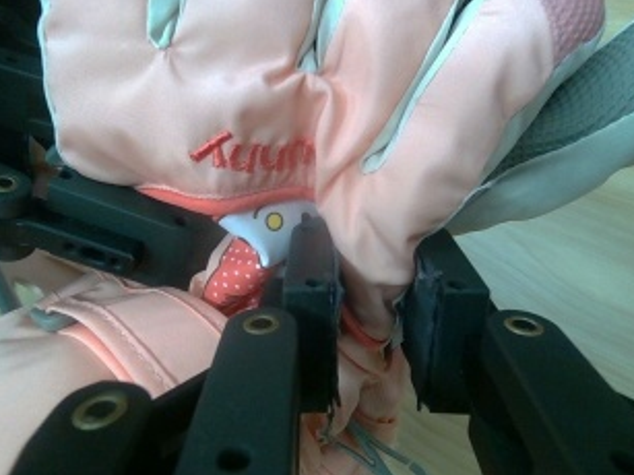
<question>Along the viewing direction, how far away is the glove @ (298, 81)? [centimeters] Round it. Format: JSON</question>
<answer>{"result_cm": 8}</answer>
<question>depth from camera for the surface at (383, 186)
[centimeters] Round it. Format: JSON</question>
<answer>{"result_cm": 8}</answer>
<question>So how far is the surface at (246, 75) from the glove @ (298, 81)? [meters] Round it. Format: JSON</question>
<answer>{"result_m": 0.01}</answer>
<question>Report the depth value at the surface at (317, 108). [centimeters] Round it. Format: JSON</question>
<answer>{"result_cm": 8}</answer>
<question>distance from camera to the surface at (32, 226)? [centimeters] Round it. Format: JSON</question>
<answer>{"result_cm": 8}</answer>
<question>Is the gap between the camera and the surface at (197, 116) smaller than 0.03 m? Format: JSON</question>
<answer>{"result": false}</answer>
